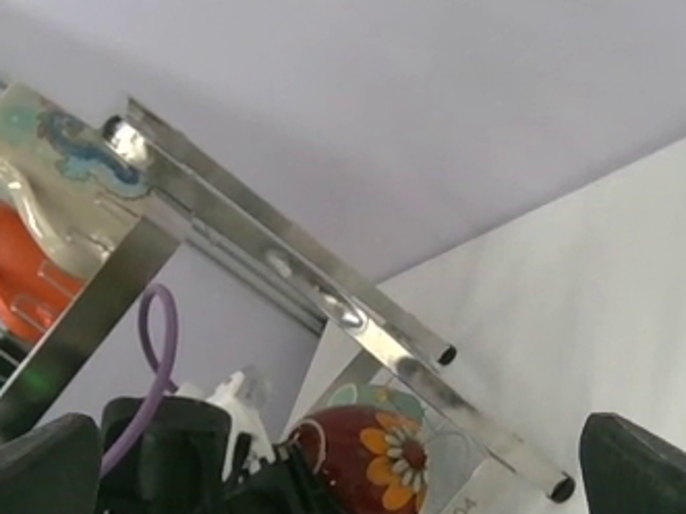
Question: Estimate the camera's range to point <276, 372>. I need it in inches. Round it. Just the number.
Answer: 45

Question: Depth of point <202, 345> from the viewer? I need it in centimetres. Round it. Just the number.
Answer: 109

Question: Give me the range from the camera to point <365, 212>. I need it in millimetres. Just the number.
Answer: 993

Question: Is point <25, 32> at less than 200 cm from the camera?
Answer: Yes

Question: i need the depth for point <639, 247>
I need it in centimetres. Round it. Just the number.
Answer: 72

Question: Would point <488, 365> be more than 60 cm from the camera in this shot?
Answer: Yes

